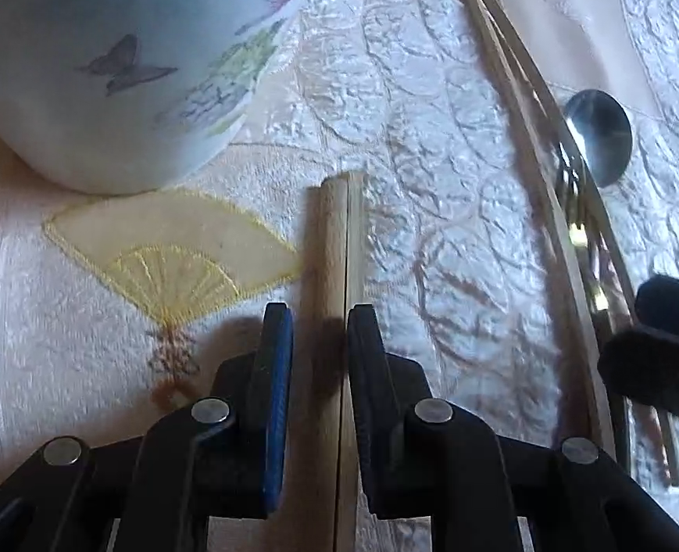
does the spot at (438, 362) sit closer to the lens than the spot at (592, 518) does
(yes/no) no
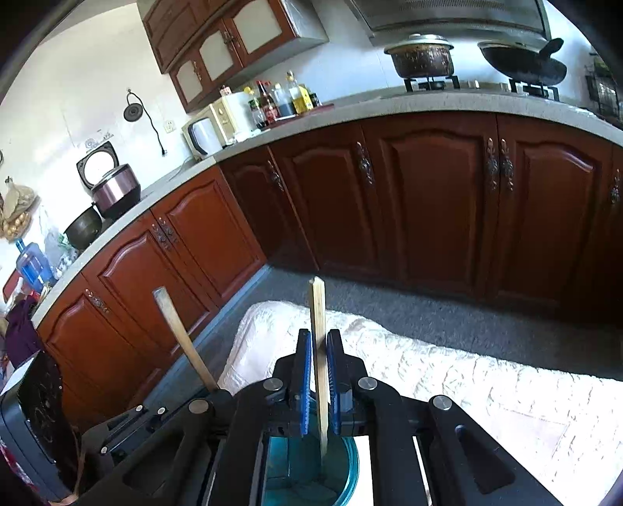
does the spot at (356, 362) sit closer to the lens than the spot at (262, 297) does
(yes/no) yes
